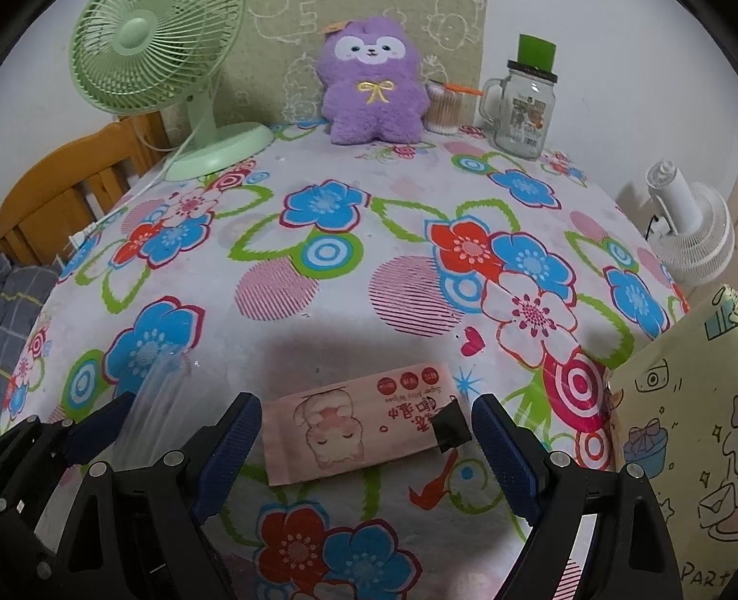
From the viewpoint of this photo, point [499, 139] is 34cm away.
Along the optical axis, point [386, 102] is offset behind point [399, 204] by 6cm.
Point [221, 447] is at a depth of 7cm.
